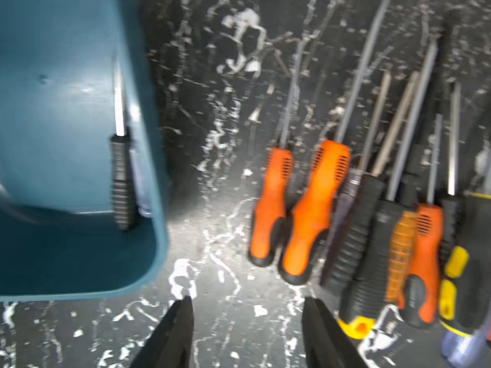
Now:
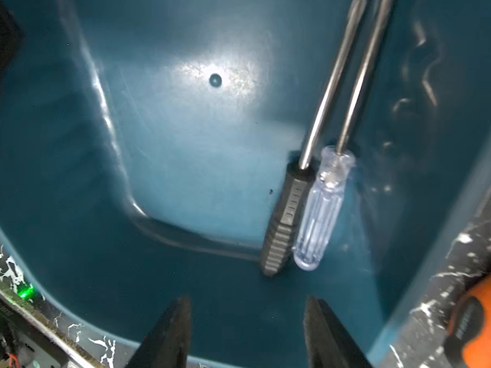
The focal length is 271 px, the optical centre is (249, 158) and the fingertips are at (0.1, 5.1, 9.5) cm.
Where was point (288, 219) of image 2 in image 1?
[120, 175]
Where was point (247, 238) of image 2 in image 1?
[104, 205]
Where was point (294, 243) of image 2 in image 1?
[134, 196]
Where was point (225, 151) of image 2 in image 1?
[68, 136]
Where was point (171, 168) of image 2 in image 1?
[29, 156]
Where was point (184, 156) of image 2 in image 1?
[36, 144]
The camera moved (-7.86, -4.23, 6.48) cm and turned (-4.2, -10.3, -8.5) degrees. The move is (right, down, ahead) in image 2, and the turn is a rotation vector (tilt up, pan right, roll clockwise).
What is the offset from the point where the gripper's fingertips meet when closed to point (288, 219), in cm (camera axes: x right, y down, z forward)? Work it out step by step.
Match in image 1: (120, 175)
Lens distortion: small
Corrected for the turn = (120, 175) rotated by (4.2, 10.3, 8.5) degrees = (176, 140)
Disparity in x = 176 - 288 = -112 px
Pixels from centre = 176 - 249 = -73 px
Depth = (focal length * move right - pixels from centre * move ahead) / disparity = (271 * (-7.86) - (-73) * 6.48) / (-112) = (-2130.06 - (-473.04)) / (-112) = -1657.02 / (-112) = 14.8 cm
Right of the camera ~ 2.1 cm
Down from the camera ~ 3.1 cm
From the fingertips = (right, down, depth) - fingertips = (2.1, 3.1, 14.8) - (0.1, 5.1, 9.5) = (2.0, -2.0, 5.3) cm
Between the fingers? no
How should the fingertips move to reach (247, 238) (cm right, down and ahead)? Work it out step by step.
Match in image 1: (104, 205)
Lens distortion: small
Corrected for the turn = (104, 205) rotated by (4.2, 10.3, 8.5) degrees = (159, 165)
Disparity in x = 159 - 247 = -88 px
Pixels from centre = 159 - 249 = -90 px
Depth = (focal length * move right - pixels from centre * move ahead) / disparity = (271 * (-7.86) - (-90) * 6.48) / (-88) = (-2130.06 - (-583.2)) / (-88) = -1546.86 / (-88) = 17.6 cm
Right of the camera ~ -0.2 cm
Down from the camera ~ 4.8 cm
From the fingertips = (right, down, depth) - fingertips = (-0.2, 4.8, 17.6) - (0.1, 5.1, 9.5) = (-0.3, -0.3, 8.1) cm
Between the fingers? no
